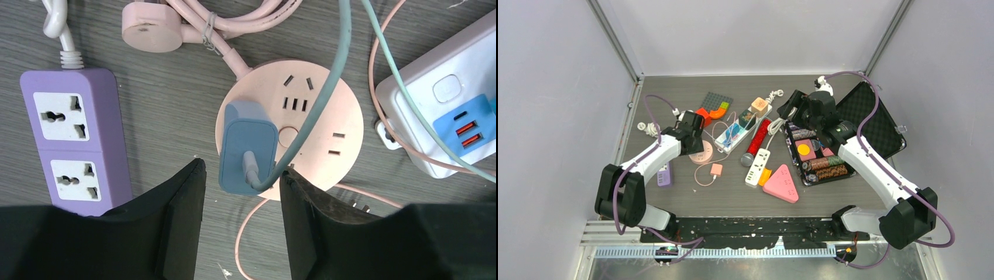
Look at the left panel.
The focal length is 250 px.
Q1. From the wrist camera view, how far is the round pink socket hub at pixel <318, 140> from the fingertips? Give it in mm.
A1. 59 mm

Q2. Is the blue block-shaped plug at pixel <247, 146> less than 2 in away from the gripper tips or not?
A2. Yes

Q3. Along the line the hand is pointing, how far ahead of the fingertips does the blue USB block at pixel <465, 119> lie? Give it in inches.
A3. 1.2 in

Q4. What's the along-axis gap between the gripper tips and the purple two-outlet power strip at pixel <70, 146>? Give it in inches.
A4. 1.2 in

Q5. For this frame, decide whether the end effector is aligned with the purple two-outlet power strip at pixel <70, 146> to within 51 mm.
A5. No

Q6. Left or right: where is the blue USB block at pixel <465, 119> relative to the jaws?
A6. Right

